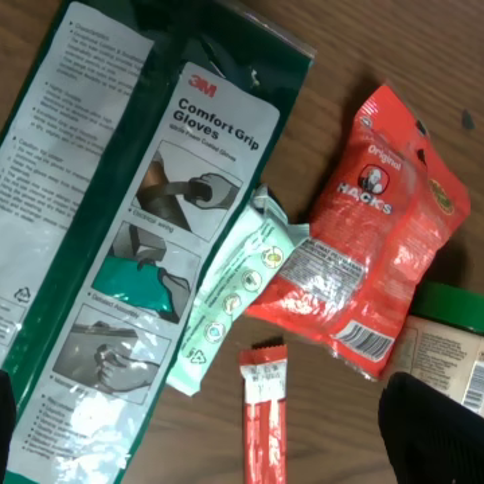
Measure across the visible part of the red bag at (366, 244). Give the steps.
Physical size ≈ 15.6 cm
Edge pixels: (314, 342), (427, 133)
Size in pixels = √((427 - 314)² + (342 - 133)²) = 238 px
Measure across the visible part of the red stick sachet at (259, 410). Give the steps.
Physical size ≈ 2.9 cm
Edge pixels: (242, 410), (285, 410)
Size in pixels = 285 - 242 = 43 px
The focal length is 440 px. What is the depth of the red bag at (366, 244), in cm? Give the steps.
Distance = focal length · physical size / size in pixels = 440 · 15.6 / 238 = 28.8 cm
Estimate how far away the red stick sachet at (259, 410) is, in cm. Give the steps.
Distance = focal length · physical size / size in pixels = 440 · 2.9 / 43 = 29.7 cm
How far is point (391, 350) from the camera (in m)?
0.292
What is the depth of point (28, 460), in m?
0.228
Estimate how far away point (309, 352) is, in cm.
30.4
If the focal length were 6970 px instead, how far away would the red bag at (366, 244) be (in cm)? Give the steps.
Distance = focal length · physical size / size in pixels = 6970 · 15.6 / 238 = 456.9 cm
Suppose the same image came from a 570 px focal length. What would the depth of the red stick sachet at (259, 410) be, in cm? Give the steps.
Distance = focal length · physical size / size in pixels = 570 · 2.9 / 43 = 38.4 cm
